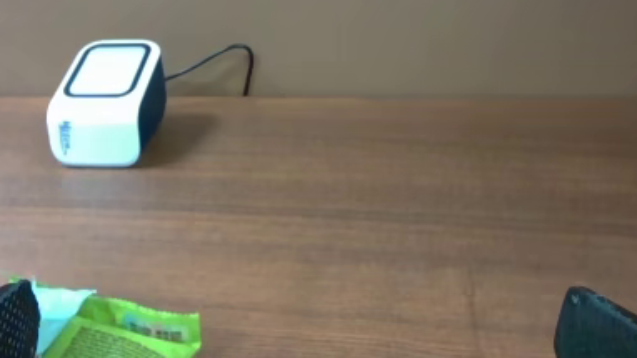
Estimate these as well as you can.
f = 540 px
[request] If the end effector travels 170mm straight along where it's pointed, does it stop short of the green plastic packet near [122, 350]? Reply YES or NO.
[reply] NO
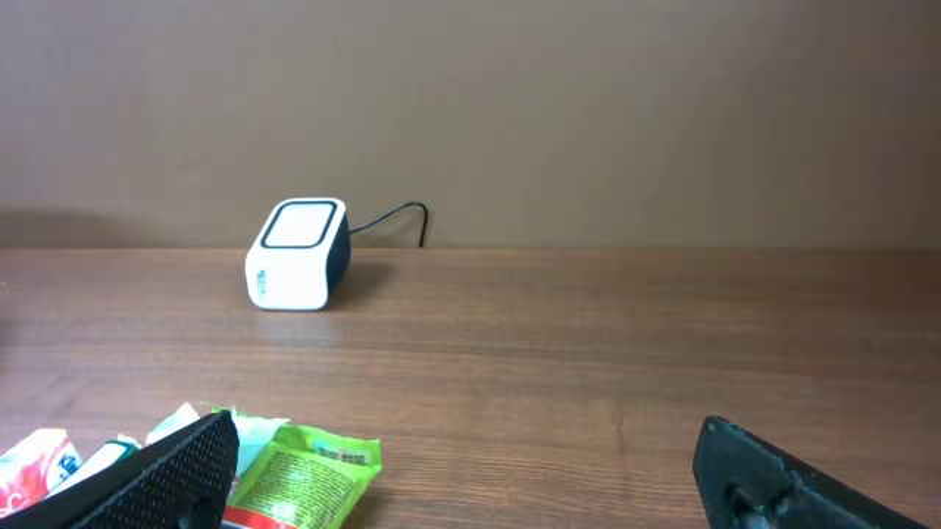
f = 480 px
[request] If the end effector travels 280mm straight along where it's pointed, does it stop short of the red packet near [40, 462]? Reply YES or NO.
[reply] NO
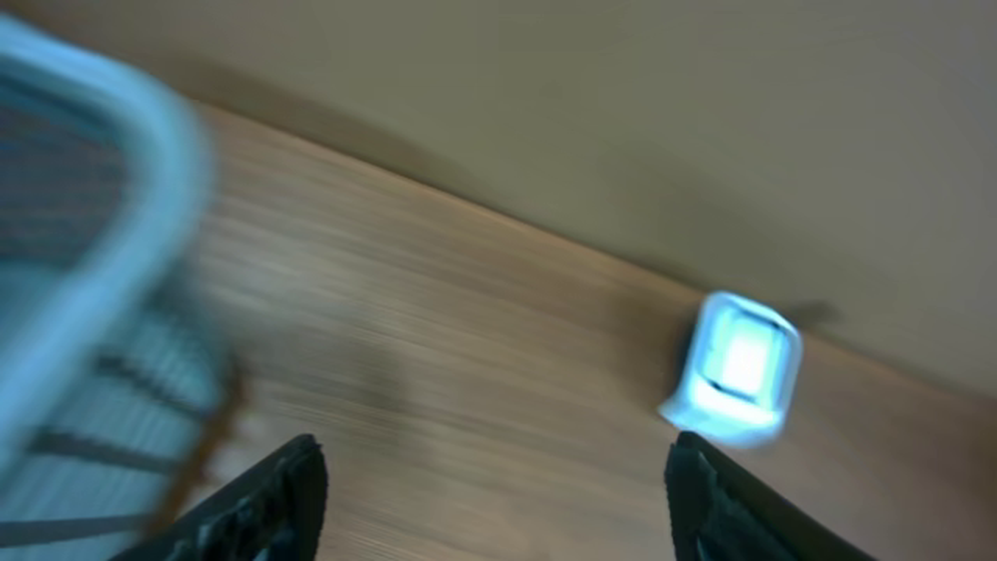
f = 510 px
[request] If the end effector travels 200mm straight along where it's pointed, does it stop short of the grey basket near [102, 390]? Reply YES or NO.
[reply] NO
